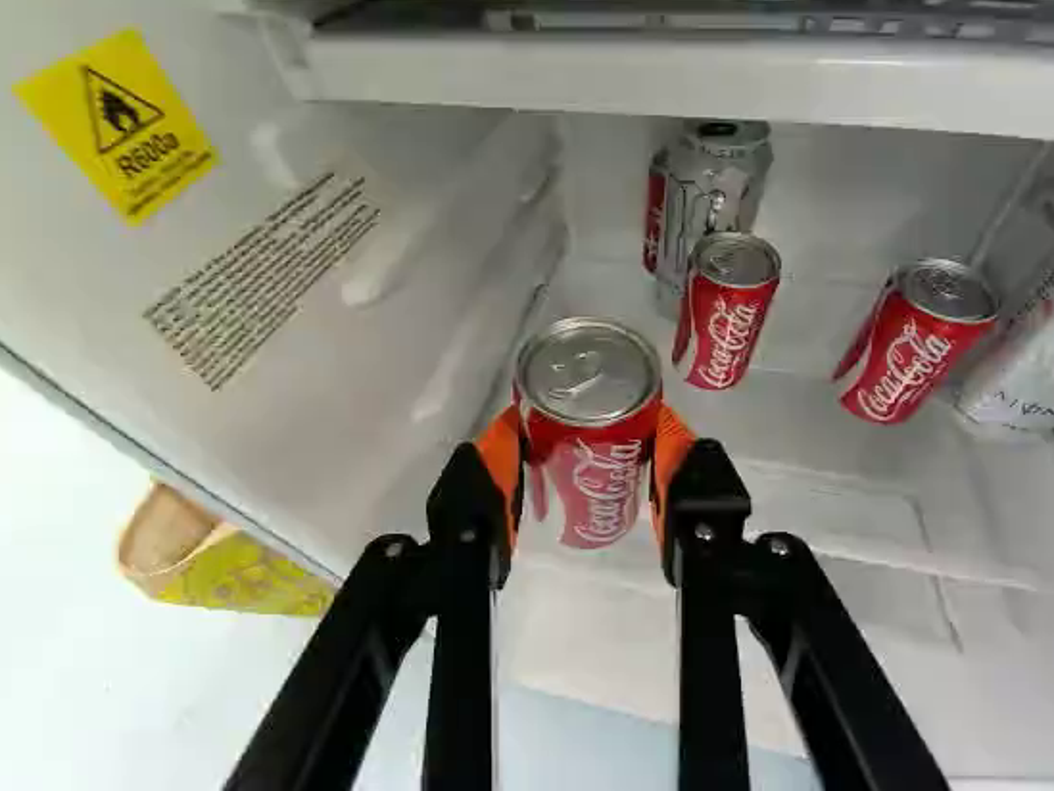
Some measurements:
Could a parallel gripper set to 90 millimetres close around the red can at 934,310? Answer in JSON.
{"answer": true}
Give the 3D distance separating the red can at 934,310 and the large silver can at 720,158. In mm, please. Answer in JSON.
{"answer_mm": 146}
